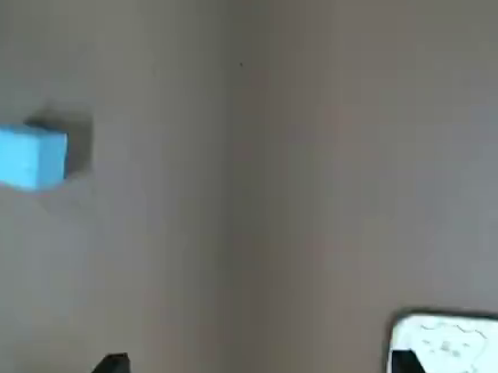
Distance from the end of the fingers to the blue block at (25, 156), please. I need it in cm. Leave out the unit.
43
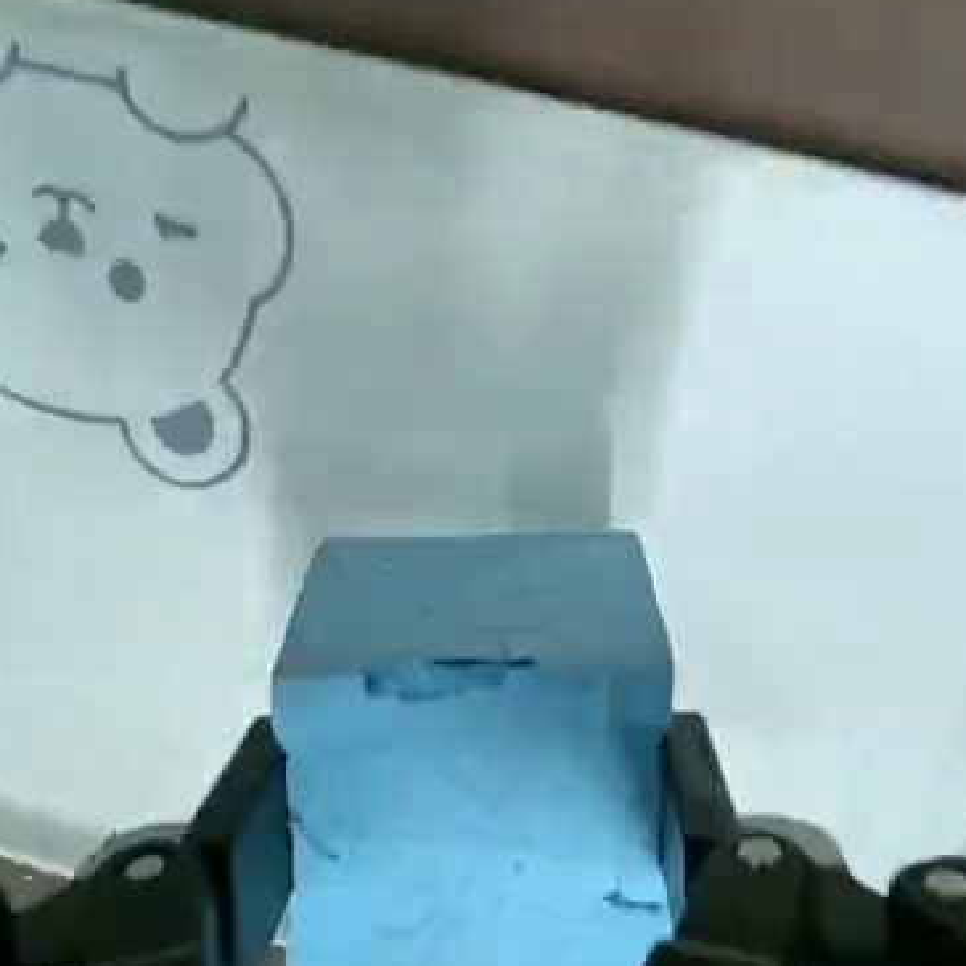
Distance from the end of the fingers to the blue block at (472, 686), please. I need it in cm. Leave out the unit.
3
